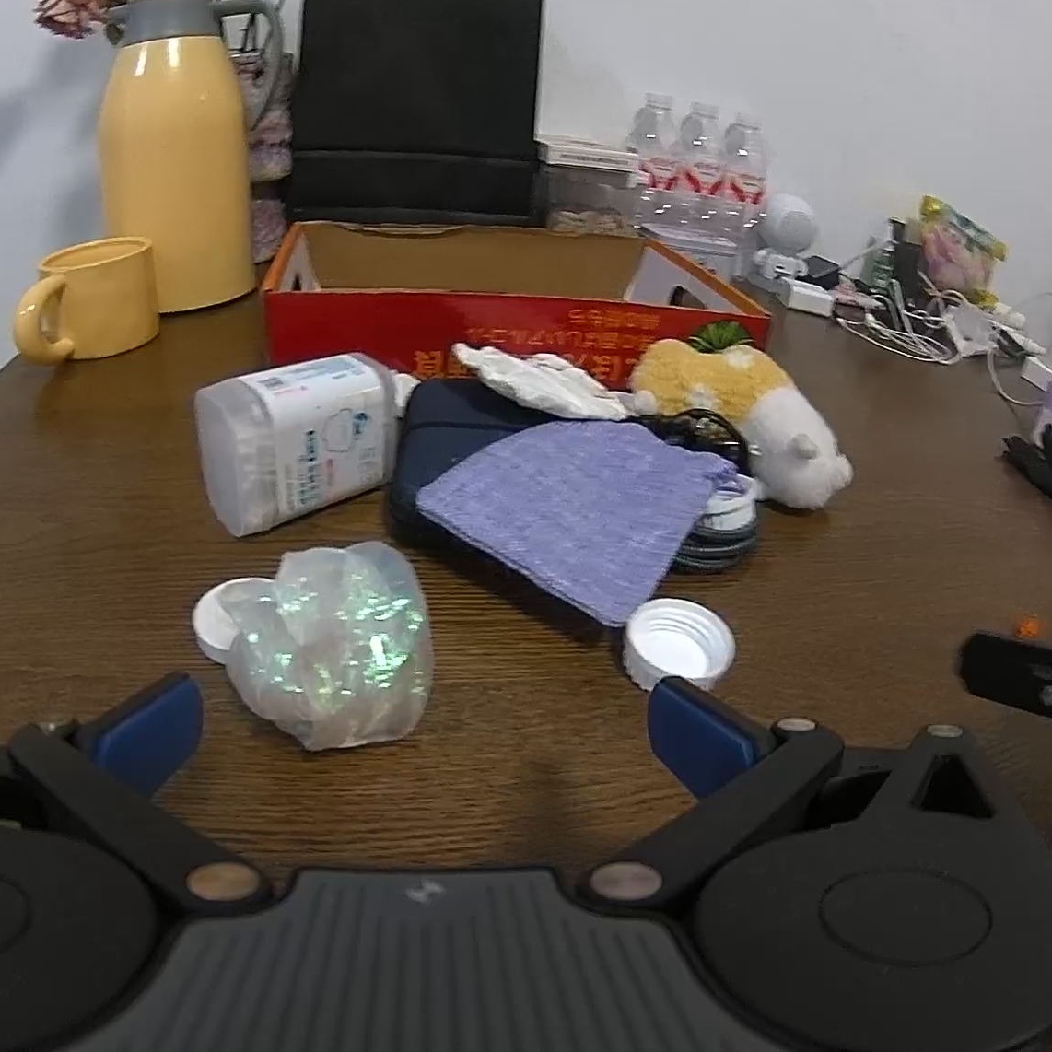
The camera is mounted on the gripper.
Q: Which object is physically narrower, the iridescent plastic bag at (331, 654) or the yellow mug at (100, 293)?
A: the iridescent plastic bag
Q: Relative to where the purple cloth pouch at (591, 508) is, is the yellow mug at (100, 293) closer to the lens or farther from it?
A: farther
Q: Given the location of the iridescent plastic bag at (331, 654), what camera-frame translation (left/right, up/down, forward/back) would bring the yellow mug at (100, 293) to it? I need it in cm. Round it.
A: 22 cm to the right, 21 cm down, 27 cm back
